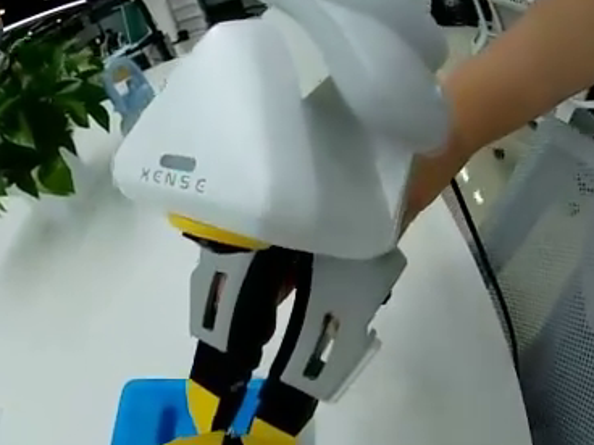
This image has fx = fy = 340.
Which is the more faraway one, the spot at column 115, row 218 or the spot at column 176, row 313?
The spot at column 115, row 218.
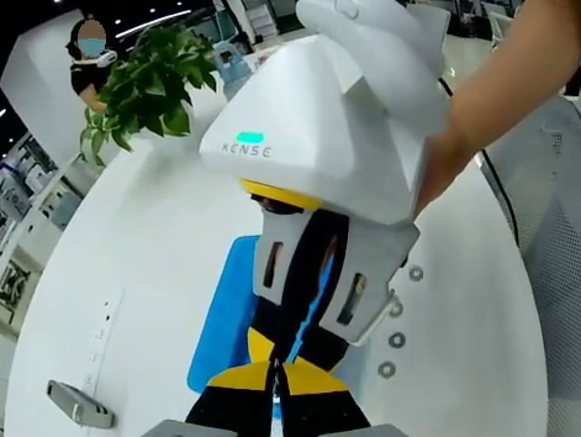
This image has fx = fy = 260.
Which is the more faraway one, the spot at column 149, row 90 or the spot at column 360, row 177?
The spot at column 149, row 90.
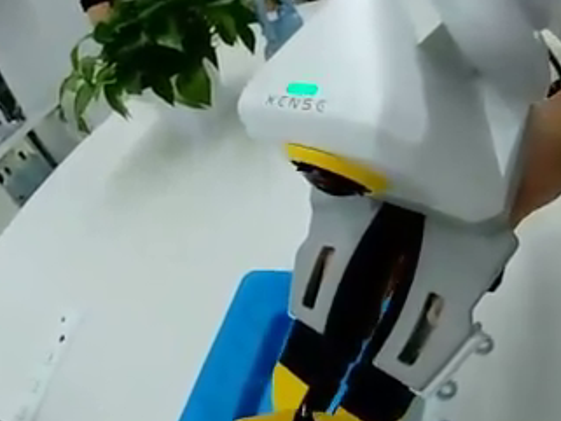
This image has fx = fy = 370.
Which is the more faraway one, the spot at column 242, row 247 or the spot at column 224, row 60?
The spot at column 224, row 60.
